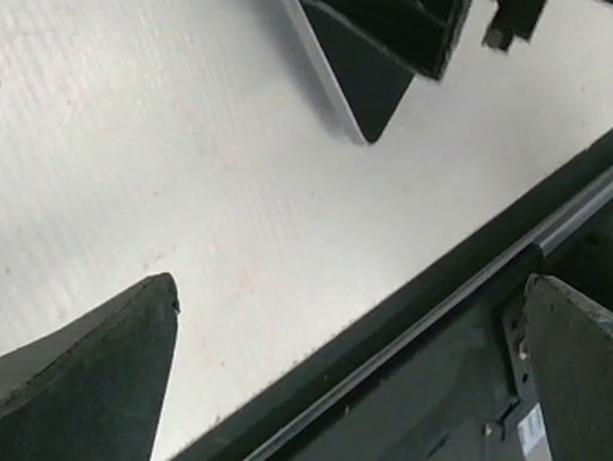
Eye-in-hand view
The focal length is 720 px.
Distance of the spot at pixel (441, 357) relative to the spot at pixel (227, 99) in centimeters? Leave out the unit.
19.7
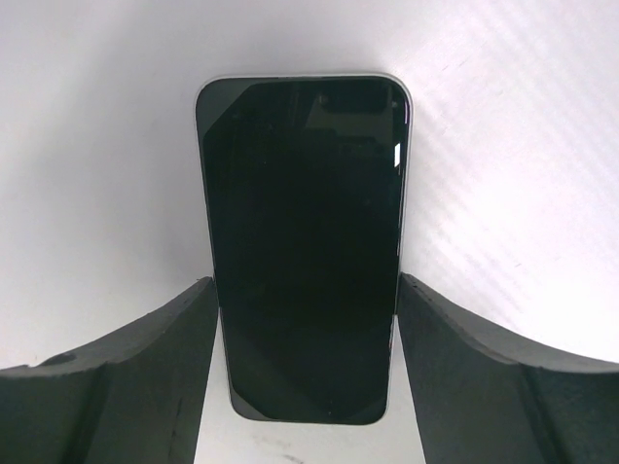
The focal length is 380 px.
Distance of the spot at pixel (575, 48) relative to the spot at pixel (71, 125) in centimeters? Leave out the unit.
17.6
